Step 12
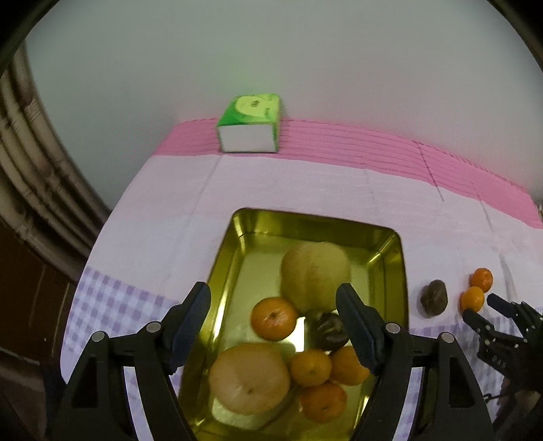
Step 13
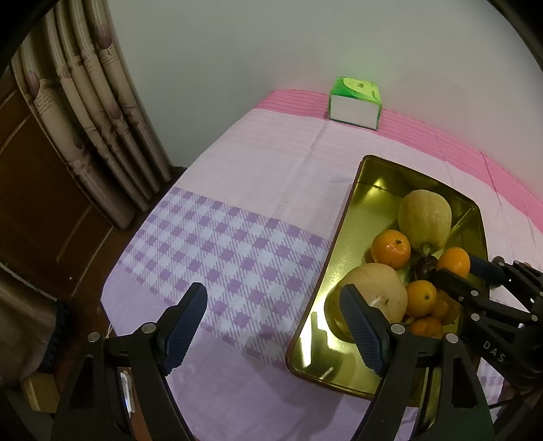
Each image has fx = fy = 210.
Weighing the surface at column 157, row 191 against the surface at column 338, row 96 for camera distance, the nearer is the surface at column 338, row 96.
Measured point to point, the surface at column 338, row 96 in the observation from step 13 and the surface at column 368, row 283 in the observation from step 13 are 12.7 in apart.
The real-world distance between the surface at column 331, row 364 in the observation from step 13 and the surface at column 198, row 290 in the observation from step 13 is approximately 5.2 in.
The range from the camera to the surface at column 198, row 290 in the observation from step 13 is 3.9 in.
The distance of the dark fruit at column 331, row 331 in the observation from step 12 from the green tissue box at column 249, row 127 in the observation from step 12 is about 11.6 in.
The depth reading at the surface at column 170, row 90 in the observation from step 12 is 13.9 in.
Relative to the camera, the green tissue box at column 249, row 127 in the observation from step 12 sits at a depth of 11.6 in.
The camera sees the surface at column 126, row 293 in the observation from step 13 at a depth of 7.6 in.
